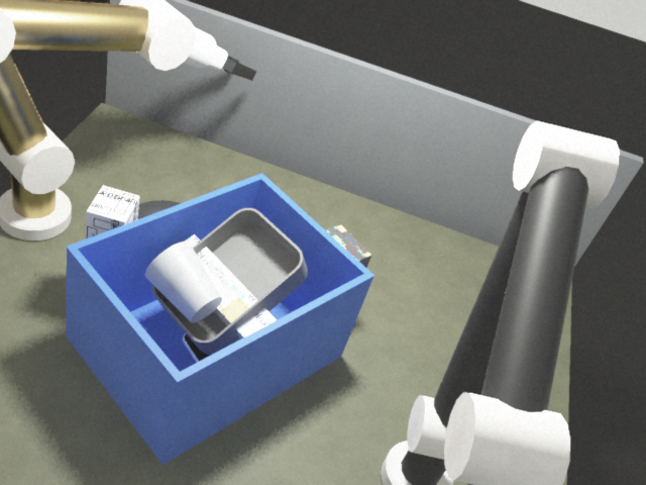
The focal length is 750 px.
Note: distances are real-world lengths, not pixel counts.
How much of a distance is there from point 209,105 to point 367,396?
81.8 cm

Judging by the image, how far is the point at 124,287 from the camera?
129.6 centimetres

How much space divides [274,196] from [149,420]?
460 mm

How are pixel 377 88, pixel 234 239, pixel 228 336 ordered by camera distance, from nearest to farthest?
1. pixel 228 336
2. pixel 234 239
3. pixel 377 88

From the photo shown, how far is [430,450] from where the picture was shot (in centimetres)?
111.2

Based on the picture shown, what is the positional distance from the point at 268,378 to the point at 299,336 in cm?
9.1

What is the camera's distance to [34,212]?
141.4 cm

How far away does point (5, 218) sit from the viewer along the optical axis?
1.41 metres

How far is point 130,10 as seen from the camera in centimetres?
130.6

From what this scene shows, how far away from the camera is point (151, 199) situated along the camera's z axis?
1594mm

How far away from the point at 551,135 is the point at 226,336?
57.9cm

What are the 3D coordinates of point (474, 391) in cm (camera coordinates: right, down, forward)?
(21.4, 21.0, 106.9)

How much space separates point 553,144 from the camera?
2.930 ft

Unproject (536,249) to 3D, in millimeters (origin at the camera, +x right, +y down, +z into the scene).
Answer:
(235, 7, 838)

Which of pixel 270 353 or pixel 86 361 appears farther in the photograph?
pixel 86 361

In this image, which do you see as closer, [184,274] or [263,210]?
[184,274]

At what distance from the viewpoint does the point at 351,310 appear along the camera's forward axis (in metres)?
1.29
